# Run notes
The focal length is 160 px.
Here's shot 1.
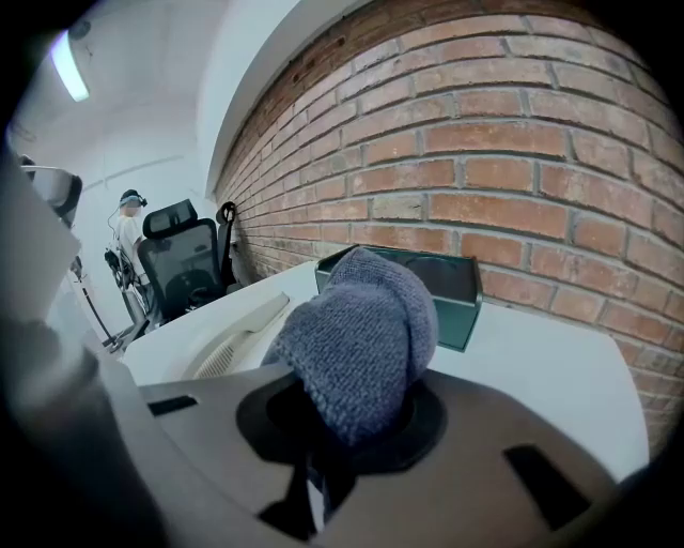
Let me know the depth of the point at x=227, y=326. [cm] Around 26.0 centimeters
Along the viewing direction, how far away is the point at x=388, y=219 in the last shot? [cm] Around 32.4 centimeters
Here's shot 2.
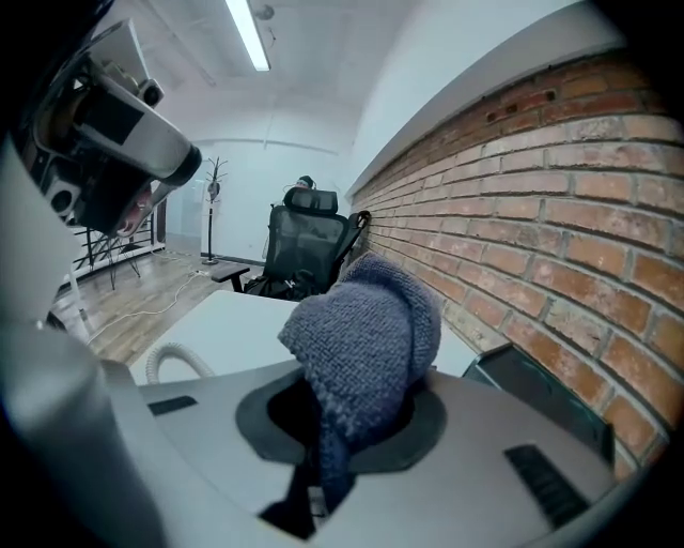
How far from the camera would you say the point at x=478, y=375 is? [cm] Around 14.9 centimeters
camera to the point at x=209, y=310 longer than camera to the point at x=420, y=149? No
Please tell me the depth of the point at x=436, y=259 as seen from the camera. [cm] Around 49.4 centimeters
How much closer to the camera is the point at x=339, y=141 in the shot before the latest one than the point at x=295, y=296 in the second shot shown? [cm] 58.5 centimeters
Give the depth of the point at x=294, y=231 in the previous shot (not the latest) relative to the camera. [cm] Around 59.8 centimeters
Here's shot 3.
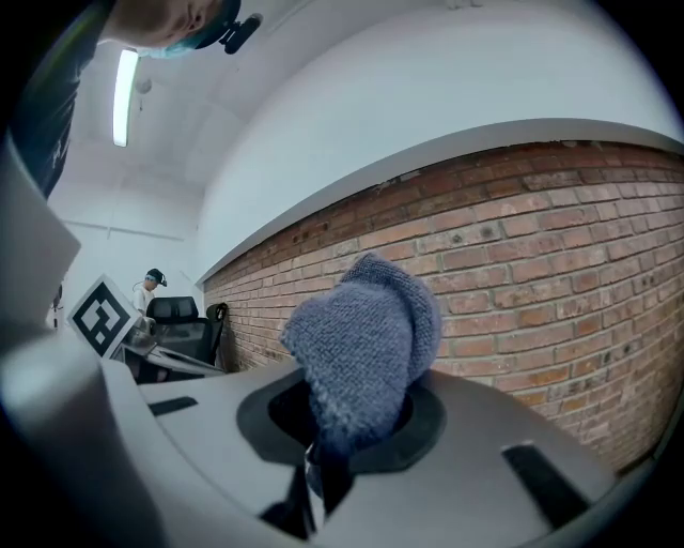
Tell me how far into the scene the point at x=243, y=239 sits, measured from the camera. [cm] Around 81.5 centimeters
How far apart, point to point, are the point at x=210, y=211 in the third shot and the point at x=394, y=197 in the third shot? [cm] Around 210.9 centimeters
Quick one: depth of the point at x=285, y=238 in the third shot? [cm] Around 81.9 centimeters
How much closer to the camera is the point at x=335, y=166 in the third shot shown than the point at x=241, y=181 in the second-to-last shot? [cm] 182.2 centimeters
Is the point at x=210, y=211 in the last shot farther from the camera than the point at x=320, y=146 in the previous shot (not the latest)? No
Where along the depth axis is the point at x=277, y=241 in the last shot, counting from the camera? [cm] Around 85.8 centimeters
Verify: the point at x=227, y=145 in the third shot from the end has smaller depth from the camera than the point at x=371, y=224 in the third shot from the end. No
